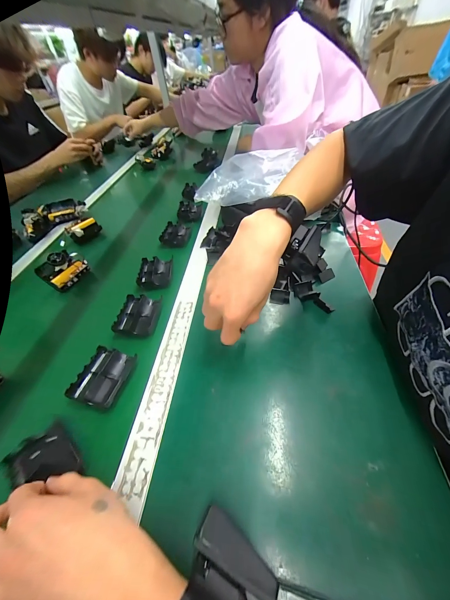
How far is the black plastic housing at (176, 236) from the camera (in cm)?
59.7
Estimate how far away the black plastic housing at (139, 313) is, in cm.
41.7
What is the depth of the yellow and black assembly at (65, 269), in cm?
51.6
